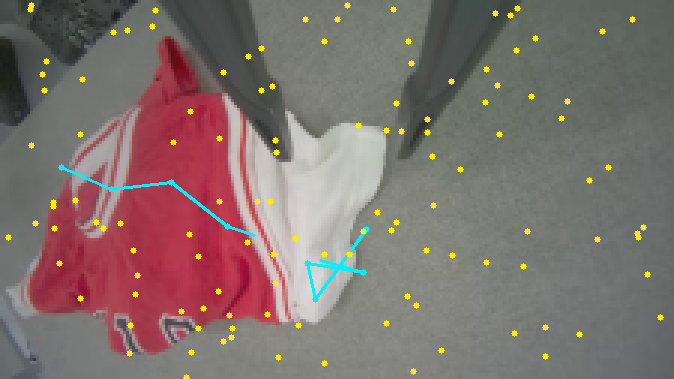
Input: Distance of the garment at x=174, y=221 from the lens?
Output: The depth is 16.8 cm.
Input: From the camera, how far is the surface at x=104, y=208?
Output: 17.4 cm or so.
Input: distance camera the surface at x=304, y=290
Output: About 16.8 cm from the camera.
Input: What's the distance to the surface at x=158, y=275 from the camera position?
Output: Somewhere near 16.7 cm.
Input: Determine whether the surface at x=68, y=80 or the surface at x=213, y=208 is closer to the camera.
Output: The surface at x=213, y=208 is closer.
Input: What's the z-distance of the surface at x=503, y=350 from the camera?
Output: Around 17.6 cm.
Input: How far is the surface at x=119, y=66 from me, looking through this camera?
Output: 21.7 cm from the camera.
